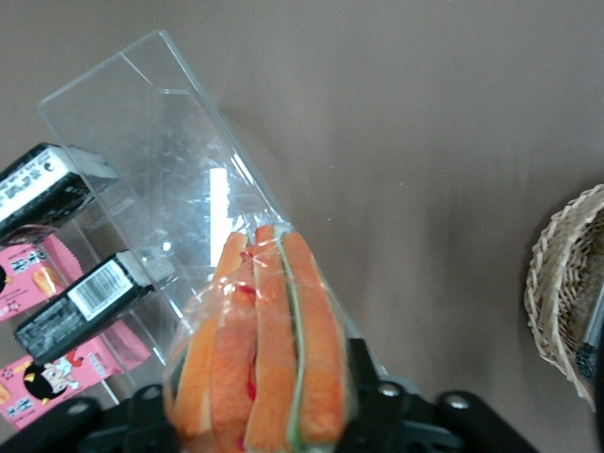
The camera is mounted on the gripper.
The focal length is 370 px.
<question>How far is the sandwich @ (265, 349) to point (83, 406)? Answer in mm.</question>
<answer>Around 53 millimeters, point to point.</answer>
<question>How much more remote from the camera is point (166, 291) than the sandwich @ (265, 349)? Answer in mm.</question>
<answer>78 millimeters.</answer>
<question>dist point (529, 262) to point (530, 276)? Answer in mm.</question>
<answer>approx 26 millimeters</answer>
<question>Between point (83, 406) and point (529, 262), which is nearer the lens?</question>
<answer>Looks like point (83, 406).</answer>
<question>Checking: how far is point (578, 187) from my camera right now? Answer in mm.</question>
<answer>Depth: 340 millimeters.</answer>
